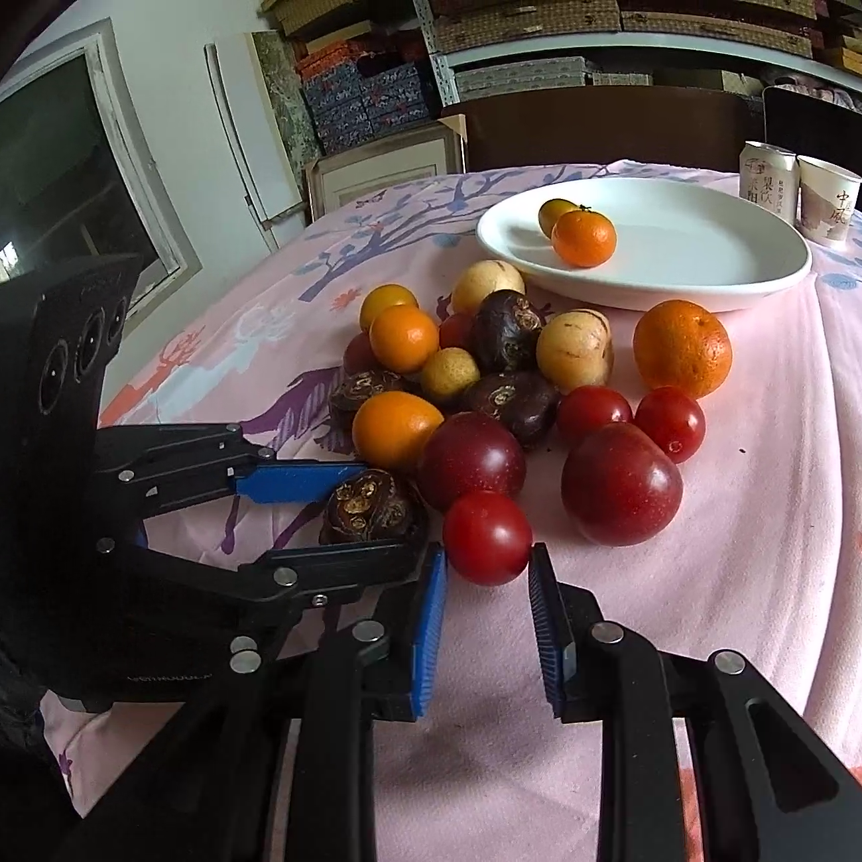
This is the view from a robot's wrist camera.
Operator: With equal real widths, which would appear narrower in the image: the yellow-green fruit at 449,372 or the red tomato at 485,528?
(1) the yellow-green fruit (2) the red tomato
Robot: 1
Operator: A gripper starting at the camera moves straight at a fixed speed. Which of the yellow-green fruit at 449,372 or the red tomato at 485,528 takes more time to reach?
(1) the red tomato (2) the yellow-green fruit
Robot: 2
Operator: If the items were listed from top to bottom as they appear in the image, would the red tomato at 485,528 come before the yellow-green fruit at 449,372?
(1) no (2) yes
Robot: 1
